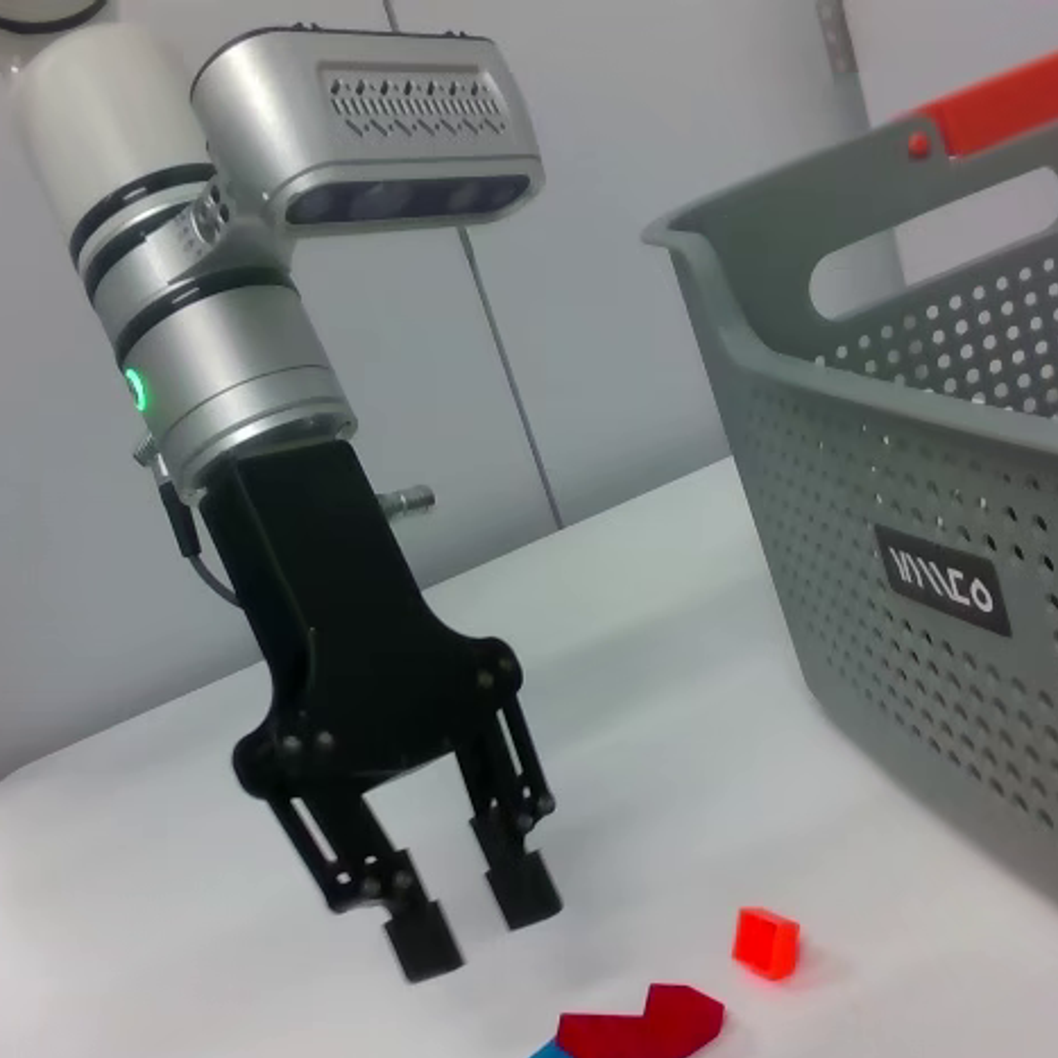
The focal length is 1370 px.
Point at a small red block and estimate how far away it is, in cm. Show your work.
Position in the image: (766, 941)
Endpoints: (735, 938), (799, 950)
Size in pixels = sqrt((799 - 735)**2 + (950 - 938)**2) = 65 px
Actual size ~ 2.0 cm
Distance from the camera = focal length * actual size / size in pixels = 1370 * 2.0 / 65 = 42.2 cm
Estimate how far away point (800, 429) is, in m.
0.422
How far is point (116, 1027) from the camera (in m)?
0.511
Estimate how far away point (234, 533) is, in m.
0.390
